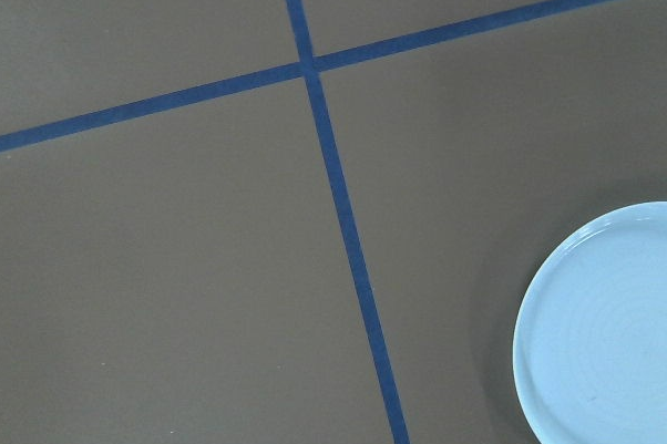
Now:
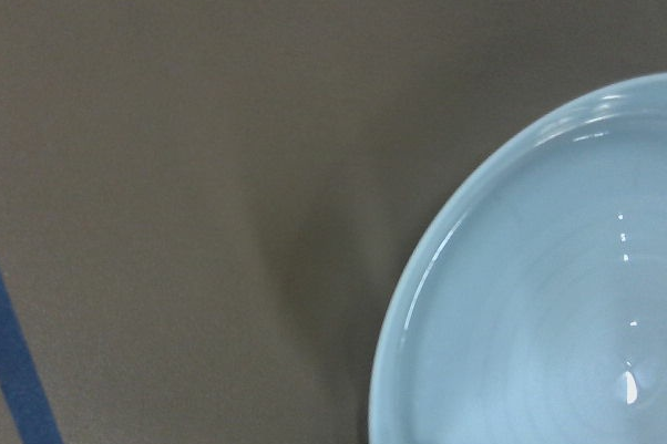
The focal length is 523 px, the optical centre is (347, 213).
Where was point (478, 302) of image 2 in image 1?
[571, 307]
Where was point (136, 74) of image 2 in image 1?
[418, 208]
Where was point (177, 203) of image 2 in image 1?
[433, 261]
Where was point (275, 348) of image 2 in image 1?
[475, 327]
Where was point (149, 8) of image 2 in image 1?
[424, 181]
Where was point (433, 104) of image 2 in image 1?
[545, 215]
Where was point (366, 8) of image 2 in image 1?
[513, 175]
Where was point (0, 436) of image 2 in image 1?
[358, 362]
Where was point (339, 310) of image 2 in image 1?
[504, 310]
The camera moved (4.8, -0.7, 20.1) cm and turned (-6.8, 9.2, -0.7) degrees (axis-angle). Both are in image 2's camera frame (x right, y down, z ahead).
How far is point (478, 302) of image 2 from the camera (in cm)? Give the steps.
In image 1: (571, 307)
Lens distortion: small
Without the rotation = (571, 307) rotated by (6.8, -9.2, 0.7) degrees = (474, 243)
Parallax in y = 243 - 302 = -59 px
Pixels from centre = 243 - 213 = 30 px
Depth = (focal length · move down - pixels from centre · move ahead) / parallax = (523 · (-0.7) - 30 · 20.1) / (-59) = (-366.1 - 603) / (-59) = -969.1 / (-59) = 16.4 cm
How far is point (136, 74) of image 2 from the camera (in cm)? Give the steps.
In image 1: (418, 208)
Lens distortion: small
Without the rotation = (418, 208) rotated by (6.8, -9.2, 0.7) degrees = (334, 146)
Parallax in x = 334 - 136 = 198 px
Pixels from centre = 334 - 347 = -13 px
Depth = (focal length · move right - pixels from centre · move ahead) / parallax = (523 · 4.8 - (-13) · 20.1) / 198 = (2510.4 - (-261.3)) / 198 = 2771.7 / 198 = 14.0 cm
